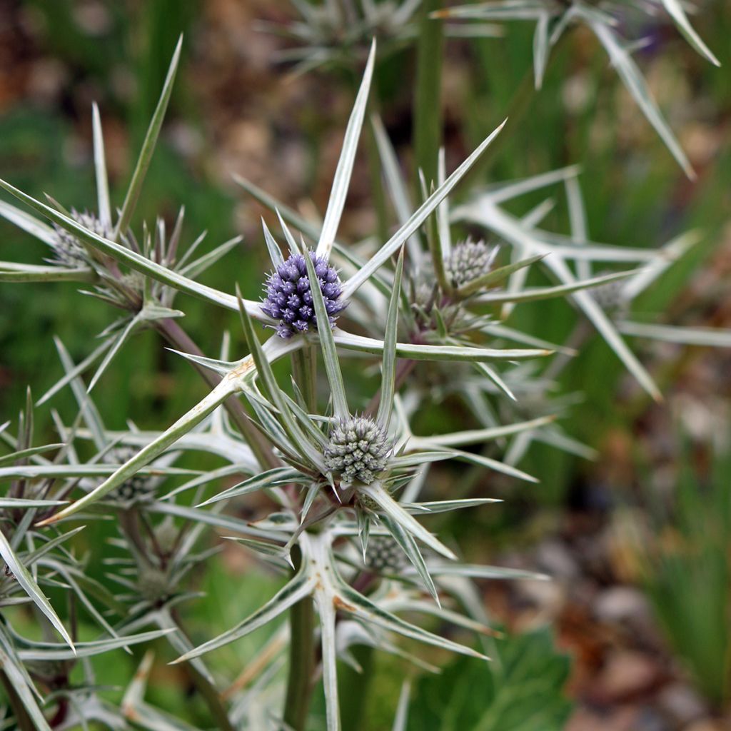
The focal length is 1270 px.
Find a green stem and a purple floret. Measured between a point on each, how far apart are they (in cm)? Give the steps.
Green stem: pixel (306, 374), depth: about 20.2 cm
Purple floret: pixel (300, 295), depth: about 19.1 cm
Gap in the image plane: about 1.2 cm
Depth gap = 20.2 - 19.1 = 1.1 cm
Straight-line distance = sqrt(gap in the image plane^2 + depth gap^2) = sqrt(1.2^2 + 1.1^2) = 1.6 cm
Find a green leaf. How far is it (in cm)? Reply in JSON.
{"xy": [432, 350], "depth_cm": 18.1}
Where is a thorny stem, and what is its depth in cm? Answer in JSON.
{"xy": [230, 402], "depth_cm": 20.8}
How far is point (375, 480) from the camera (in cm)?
19.1
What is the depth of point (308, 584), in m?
0.20
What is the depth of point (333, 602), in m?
0.20
